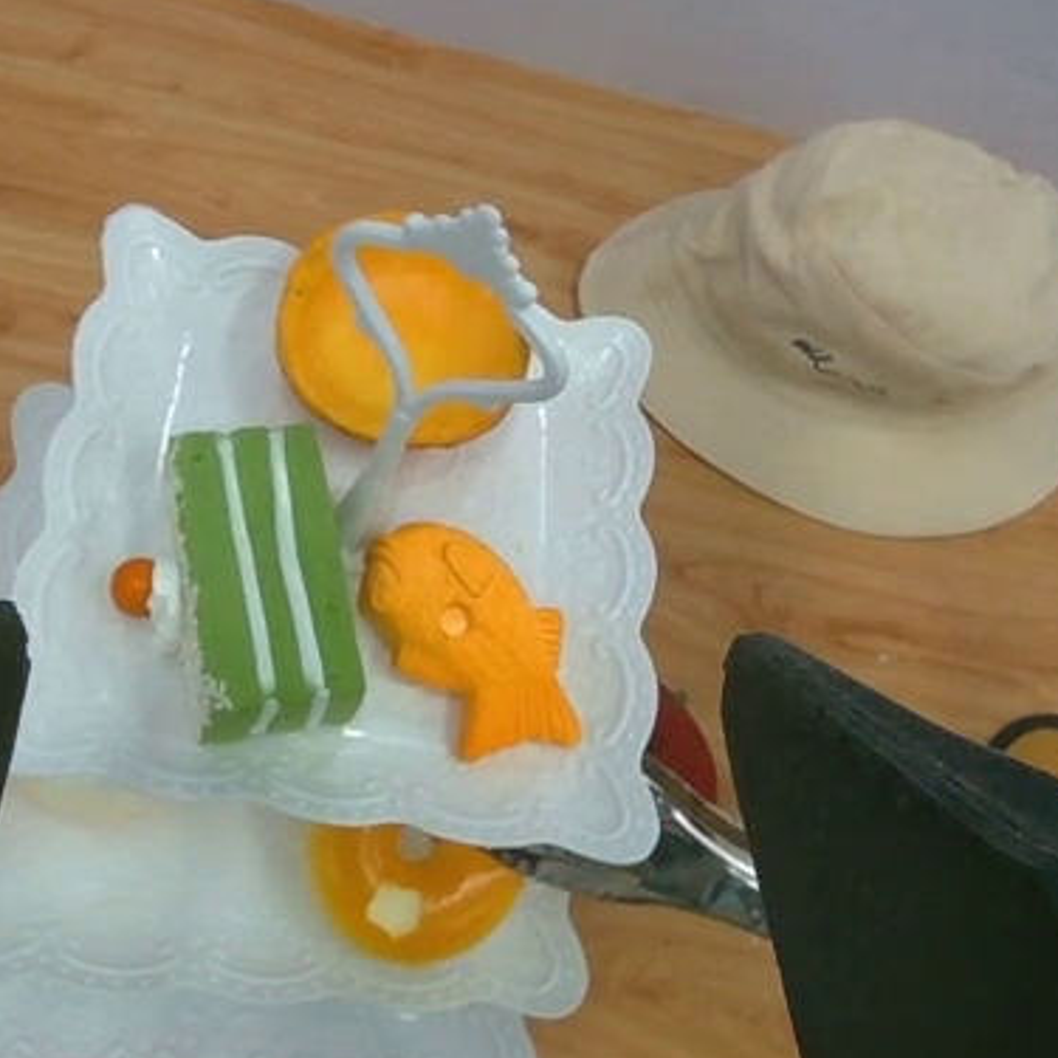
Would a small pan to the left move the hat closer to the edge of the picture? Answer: Yes
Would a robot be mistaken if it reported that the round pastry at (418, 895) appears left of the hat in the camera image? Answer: No
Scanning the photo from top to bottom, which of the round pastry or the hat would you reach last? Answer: The round pastry
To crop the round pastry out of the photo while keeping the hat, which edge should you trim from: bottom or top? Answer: Bottom
